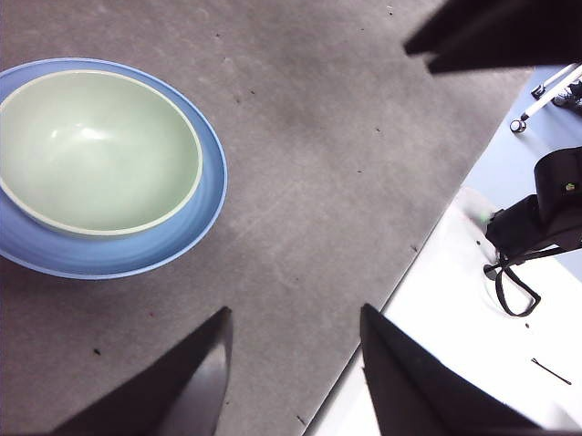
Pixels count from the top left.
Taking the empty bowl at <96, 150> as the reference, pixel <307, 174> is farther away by 10 centimetres.
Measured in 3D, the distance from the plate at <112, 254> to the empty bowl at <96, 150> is 10 centimetres.
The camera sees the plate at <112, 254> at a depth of 28 centimetres.
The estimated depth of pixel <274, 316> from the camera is 35 centimetres.
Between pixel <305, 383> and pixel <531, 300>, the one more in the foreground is pixel <305, 383>.
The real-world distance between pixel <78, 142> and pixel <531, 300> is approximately 51 centimetres.
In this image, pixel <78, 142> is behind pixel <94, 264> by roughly 6 centimetres.
